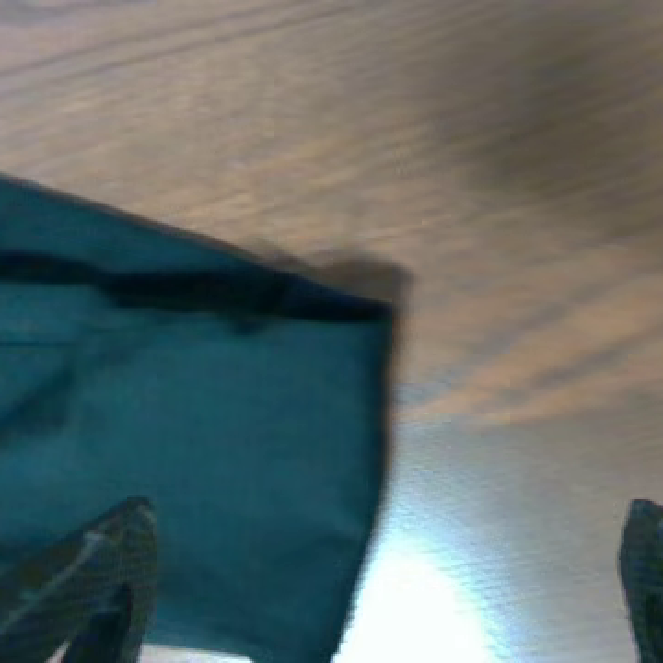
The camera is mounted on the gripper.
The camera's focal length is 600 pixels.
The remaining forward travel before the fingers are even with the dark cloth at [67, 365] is 16.4 centimeters.
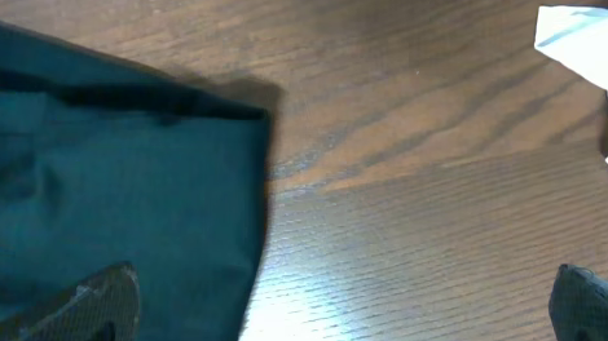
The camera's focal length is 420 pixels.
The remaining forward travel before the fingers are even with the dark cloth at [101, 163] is 14.4 centimeters.
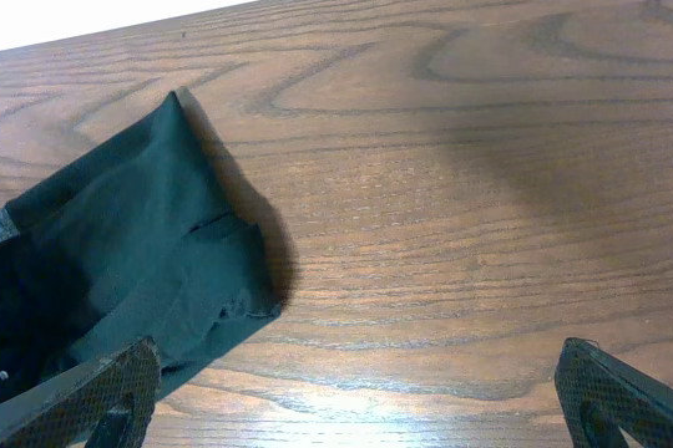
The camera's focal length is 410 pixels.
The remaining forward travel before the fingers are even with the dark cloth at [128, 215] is 23.0 centimeters.
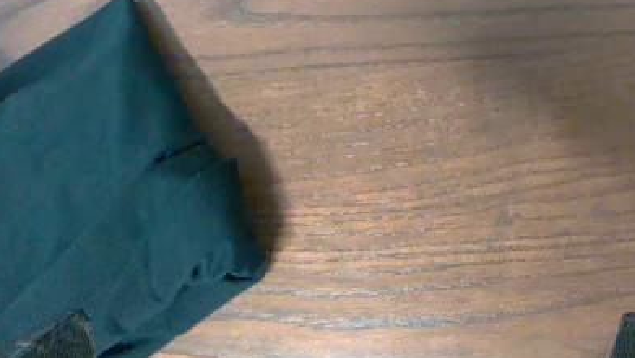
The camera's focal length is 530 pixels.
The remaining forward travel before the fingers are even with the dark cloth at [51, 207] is 21.0 centimeters.
